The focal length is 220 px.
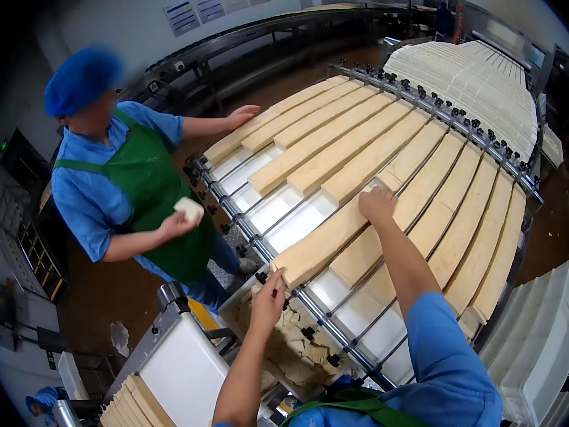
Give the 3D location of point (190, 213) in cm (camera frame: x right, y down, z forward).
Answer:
(-28.7, -0.3, 62.5)

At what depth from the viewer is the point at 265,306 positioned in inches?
16.02

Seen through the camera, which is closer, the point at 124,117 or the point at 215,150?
the point at 124,117

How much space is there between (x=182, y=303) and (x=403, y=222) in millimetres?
740

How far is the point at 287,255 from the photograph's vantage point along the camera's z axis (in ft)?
1.637

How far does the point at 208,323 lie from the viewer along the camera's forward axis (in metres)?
1.357

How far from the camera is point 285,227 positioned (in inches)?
24.94

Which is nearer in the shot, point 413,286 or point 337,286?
point 413,286

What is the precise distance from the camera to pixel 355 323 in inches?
18.19

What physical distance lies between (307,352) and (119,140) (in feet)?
3.551

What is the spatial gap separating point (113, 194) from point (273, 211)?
0.500 m

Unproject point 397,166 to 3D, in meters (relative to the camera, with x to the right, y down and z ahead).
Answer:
(0.351, -0.151, 0.607)

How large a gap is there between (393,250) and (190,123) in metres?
0.831

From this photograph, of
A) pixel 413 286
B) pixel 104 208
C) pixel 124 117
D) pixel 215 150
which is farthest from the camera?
pixel 215 150

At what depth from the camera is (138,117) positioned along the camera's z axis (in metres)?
0.591

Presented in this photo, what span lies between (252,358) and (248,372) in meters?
0.030

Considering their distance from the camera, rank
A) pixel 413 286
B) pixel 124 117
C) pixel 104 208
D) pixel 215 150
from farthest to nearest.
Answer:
1. pixel 215 150
2. pixel 124 117
3. pixel 104 208
4. pixel 413 286

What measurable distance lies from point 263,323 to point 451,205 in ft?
1.938

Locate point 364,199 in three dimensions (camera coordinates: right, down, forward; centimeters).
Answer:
(20.2, -3.7, 52.6)

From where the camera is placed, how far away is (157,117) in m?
0.666

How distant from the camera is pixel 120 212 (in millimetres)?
507

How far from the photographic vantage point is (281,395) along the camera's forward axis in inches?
32.27
